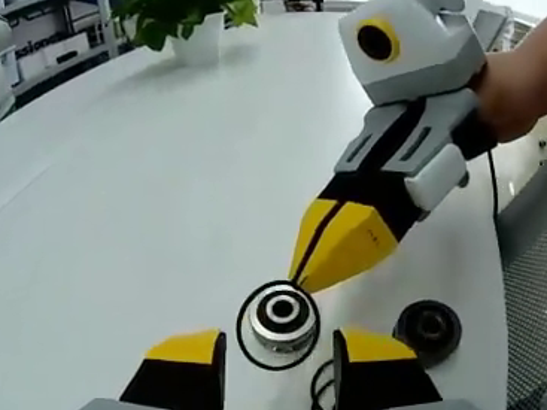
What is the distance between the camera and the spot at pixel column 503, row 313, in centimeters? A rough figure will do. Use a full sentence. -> The photo places the spot at pixel column 503, row 313 at a depth of 17cm.
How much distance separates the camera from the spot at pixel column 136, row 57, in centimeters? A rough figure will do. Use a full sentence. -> The spot at pixel column 136, row 57 appears at a camera distance of 101cm.
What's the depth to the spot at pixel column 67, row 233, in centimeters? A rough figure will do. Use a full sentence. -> The spot at pixel column 67, row 233 appears at a camera distance of 29cm.
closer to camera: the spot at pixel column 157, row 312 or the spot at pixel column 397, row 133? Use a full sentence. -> Between the spot at pixel column 157, row 312 and the spot at pixel column 397, row 133, the lens is nearest to the spot at pixel column 397, row 133.
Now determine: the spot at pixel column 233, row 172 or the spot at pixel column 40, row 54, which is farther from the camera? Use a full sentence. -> Between the spot at pixel column 233, row 172 and the spot at pixel column 40, row 54, the more distant from the lens is the spot at pixel column 40, row 54.
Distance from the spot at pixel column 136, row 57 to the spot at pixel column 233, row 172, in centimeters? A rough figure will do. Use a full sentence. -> Measured point to point, the spot at pixel column 233, row 172 and the spot at pixel column 136, row 57 are 96cm apart.
